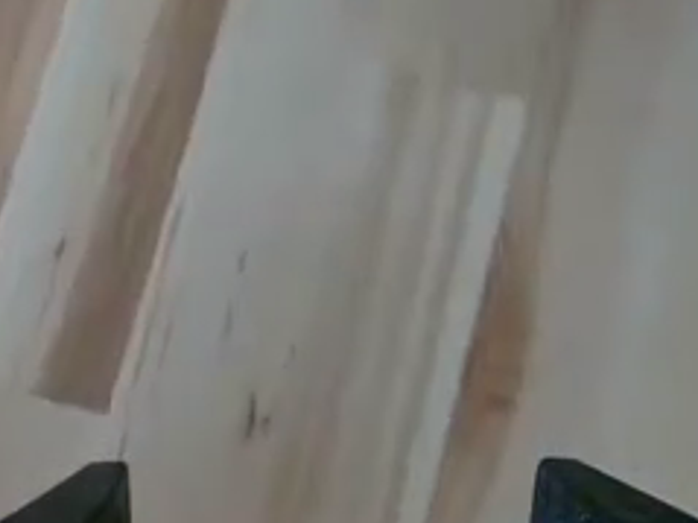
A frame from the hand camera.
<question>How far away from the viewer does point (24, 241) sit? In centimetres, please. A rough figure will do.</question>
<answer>26 cm</answer>
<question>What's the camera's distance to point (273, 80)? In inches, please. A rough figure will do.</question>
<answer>11 in</answer>
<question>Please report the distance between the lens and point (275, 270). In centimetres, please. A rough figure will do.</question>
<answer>26 cm</answer>
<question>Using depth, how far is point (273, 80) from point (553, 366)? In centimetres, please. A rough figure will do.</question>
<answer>11 cm</answer>
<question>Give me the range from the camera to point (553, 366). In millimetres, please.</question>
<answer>260 mm</answer>
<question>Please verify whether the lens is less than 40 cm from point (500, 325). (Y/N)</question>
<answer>Y</answer>
